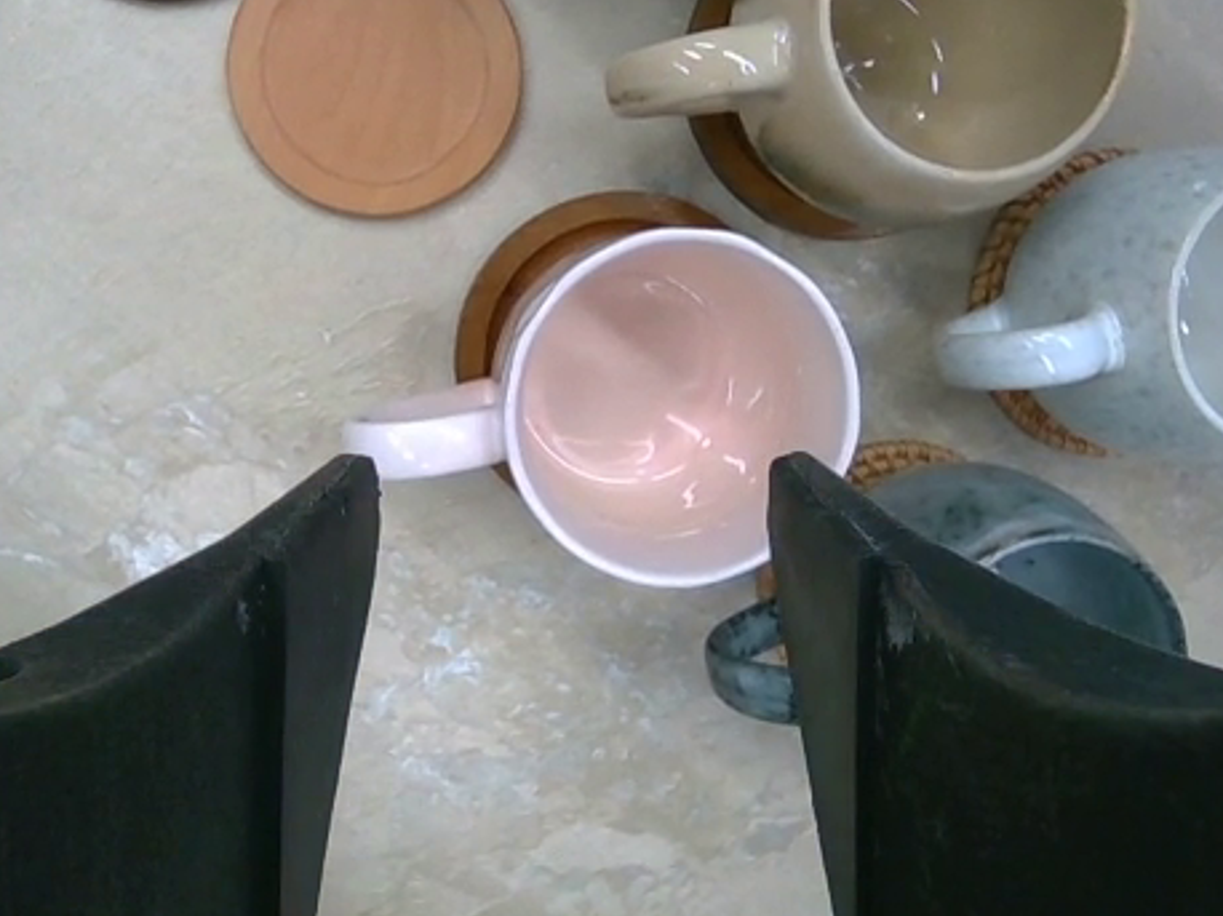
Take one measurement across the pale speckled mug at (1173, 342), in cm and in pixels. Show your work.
Real size ≈ 8.8 cm
Opposite edges: (1156, 456), (1202, 150)
Apparent size = √((1202 - 1156)² + (456 - 150)²) = 309 px
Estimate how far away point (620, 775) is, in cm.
36.2
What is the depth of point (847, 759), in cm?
10.7
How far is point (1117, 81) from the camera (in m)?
0.26
